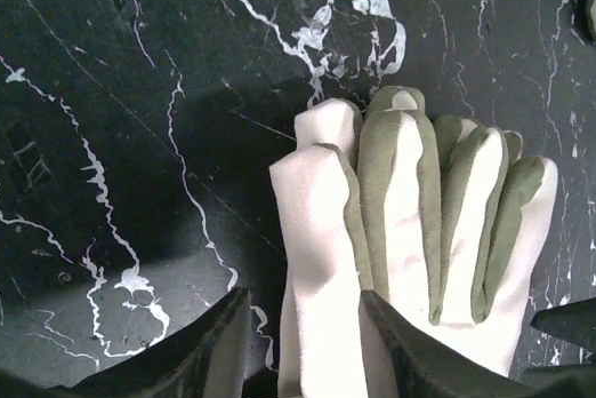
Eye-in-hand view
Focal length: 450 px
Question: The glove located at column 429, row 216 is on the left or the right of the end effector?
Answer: Right

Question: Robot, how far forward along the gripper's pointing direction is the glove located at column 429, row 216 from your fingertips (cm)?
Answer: 4.5cm

